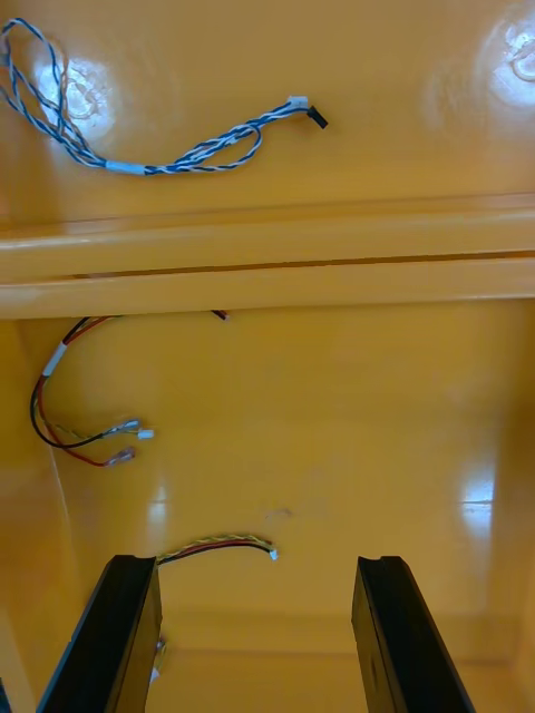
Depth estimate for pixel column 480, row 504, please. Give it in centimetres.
Around 26.4 centimetres
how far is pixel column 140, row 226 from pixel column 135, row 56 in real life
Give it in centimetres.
Around 7.6 centimetres
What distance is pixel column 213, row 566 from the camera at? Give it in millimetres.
Around 294 millimetres
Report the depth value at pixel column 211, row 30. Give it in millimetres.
Around 194 millimetres
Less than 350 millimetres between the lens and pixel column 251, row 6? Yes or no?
Yes
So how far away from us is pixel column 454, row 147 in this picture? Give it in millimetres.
Around 202 millimetres
